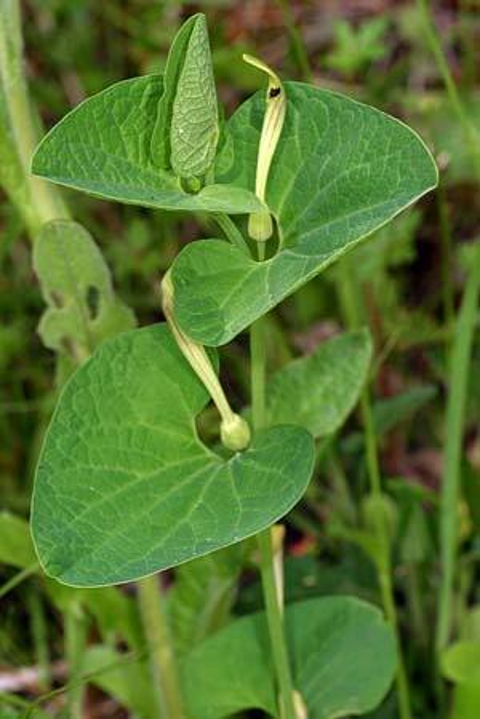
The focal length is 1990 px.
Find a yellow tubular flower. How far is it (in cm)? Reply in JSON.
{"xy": [266, 146], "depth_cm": 34.4}
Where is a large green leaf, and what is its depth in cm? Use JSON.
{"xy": [151, 468], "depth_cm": 34.9}
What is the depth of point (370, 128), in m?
0.34
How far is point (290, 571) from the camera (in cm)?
47.1
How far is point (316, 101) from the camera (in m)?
0.35
